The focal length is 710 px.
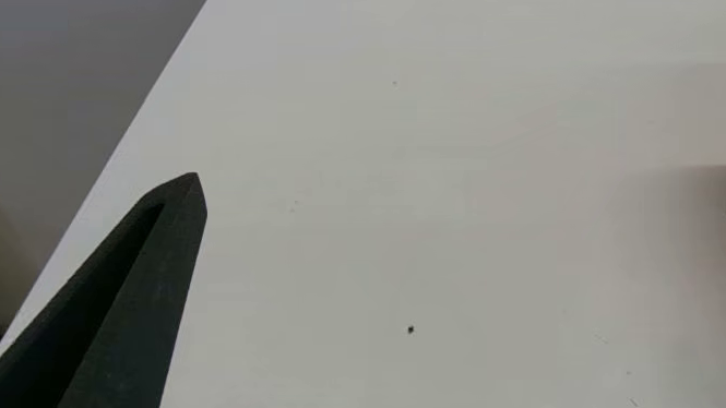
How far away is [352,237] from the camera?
419 mm

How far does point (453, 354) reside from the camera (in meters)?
0.347

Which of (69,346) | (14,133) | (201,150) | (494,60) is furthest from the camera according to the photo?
(14,133)

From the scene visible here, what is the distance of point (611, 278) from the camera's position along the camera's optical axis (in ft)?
1.222

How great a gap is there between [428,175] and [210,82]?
0.703ft

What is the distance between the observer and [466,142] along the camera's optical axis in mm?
477

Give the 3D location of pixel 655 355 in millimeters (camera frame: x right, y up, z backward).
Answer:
(144, -74, -333)

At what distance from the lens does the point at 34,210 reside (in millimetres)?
1021

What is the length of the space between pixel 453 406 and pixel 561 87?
0.932 feet

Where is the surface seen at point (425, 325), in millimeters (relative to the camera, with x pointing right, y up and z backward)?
(33, -63, -364)

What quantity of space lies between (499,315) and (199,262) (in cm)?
17.7

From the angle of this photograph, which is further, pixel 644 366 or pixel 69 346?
pixel 644 366

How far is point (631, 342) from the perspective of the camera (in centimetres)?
34.0

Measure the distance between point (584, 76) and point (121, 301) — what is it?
48.8cm

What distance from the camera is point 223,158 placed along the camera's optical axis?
492mm

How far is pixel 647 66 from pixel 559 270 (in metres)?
0.231

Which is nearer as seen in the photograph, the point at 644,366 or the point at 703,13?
the point at 644,366

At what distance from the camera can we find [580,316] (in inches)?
14.00

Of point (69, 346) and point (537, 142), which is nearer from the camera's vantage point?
point (69, 346)

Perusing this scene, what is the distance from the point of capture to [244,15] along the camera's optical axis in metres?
0.655

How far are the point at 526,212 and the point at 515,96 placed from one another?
4.97 inches

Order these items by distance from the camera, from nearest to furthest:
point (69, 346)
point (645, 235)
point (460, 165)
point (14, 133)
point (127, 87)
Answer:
point (69, 346) → point (645, 235) → point (460, 165) → point (127, 87) → point (14, 133)

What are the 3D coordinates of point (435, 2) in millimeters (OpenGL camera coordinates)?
(67, 182, -638)
